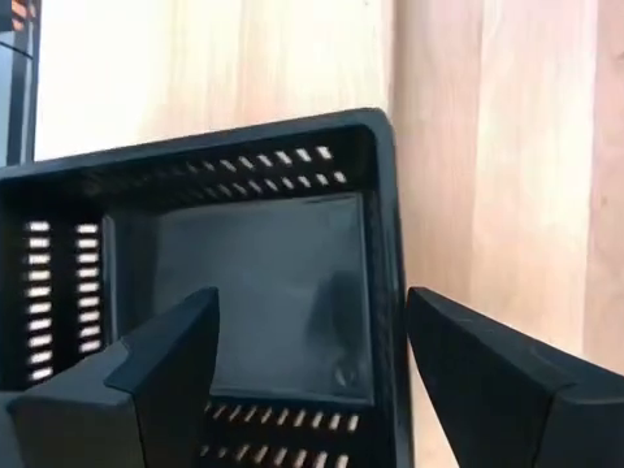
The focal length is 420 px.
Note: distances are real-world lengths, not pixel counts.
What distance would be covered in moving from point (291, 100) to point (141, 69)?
87 millimetres

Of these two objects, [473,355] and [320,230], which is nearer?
[473,355]

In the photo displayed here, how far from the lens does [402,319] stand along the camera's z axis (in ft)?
0.419

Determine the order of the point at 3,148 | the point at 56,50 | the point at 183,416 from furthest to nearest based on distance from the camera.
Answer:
the point at 3,148, the point at 56,50, the point at 183,416

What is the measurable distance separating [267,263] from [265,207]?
2.7 cm

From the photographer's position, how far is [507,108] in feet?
0.681

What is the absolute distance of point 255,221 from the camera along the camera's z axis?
0.207 m

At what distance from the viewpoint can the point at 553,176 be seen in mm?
202

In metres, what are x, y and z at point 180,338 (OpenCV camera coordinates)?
(-0.024, 0.019, 0.075)

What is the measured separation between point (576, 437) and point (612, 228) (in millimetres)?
171

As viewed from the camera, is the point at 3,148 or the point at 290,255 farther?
the point at 3,148

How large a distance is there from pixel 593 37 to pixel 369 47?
0.102m

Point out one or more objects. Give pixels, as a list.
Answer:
- black basket [202,281]

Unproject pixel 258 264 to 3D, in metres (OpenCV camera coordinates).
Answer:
(-0.027, 0.015, 0.206)

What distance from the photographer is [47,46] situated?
225 millimetres

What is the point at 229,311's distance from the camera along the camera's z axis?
21.0 centimetres

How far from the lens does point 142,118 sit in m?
0.212

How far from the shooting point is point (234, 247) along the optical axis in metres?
0.209
